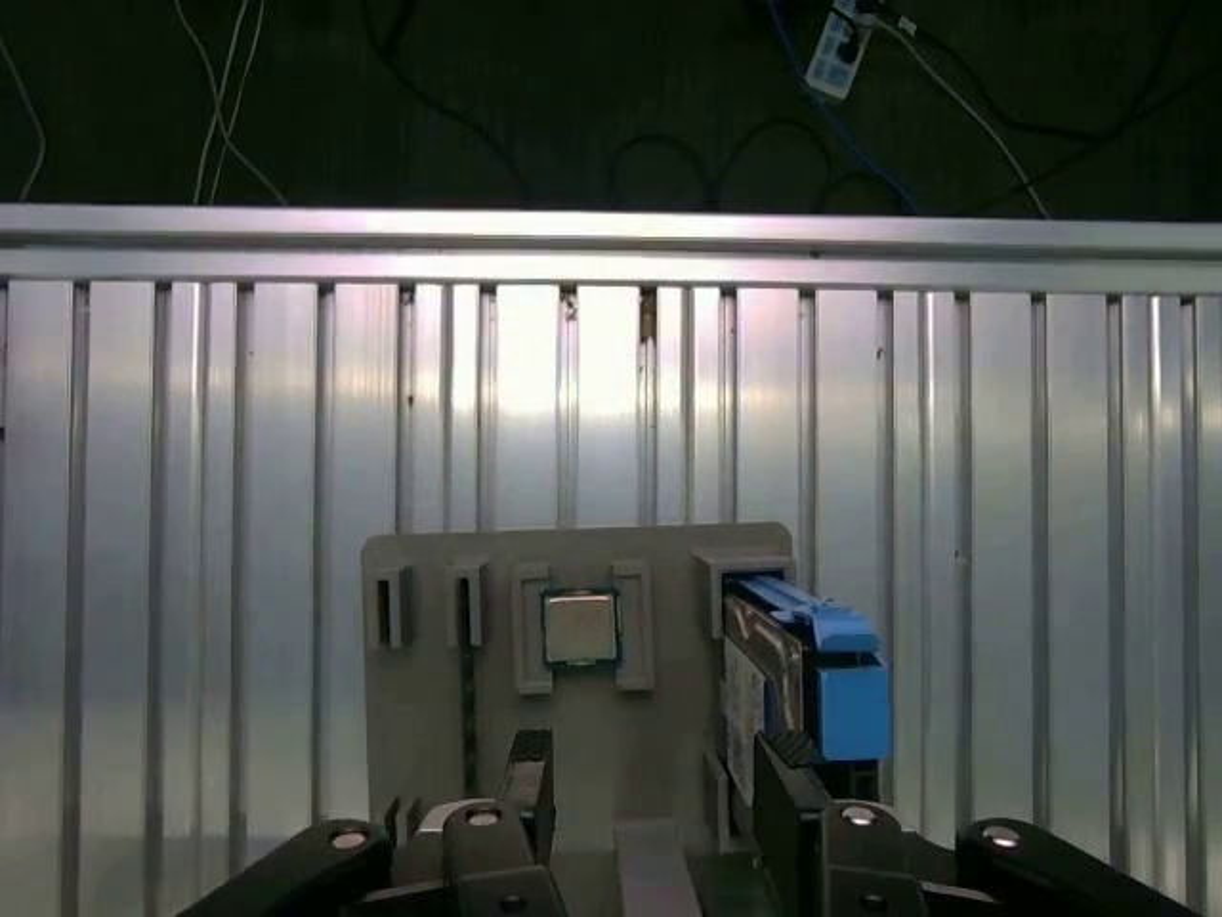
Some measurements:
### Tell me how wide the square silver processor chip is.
~1.3 inches.

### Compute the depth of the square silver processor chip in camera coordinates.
~13.8 inches.

